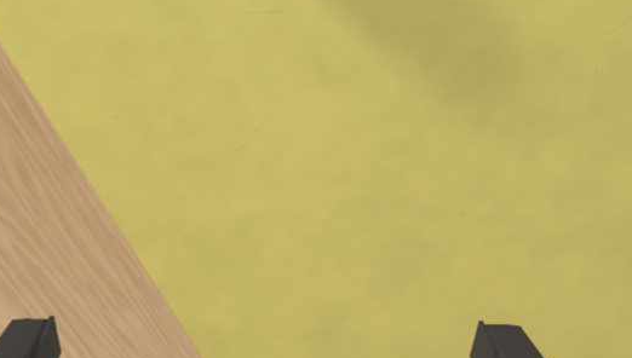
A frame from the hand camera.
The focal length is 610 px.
Depth estimate for the spot at pixel x=74, y=62, please. A rough figure will do.
461 millimetres

Kindly provide the distance between the spot at pixel x=589, y=293 and the spot at pixel x=9, y=96. A rough figure will do.
754 millimetres

What distance is the spot at pixel x=11, y=341 from the camera at? A rough figure will do.
100 millimetres

